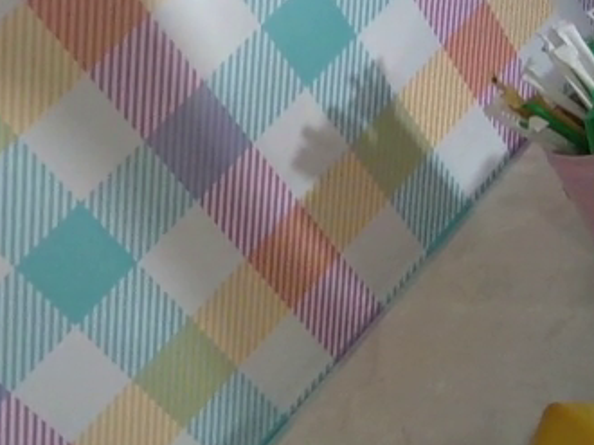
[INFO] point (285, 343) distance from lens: 0.817m
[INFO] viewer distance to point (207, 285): 0.750m
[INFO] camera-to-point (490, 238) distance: 0.841m
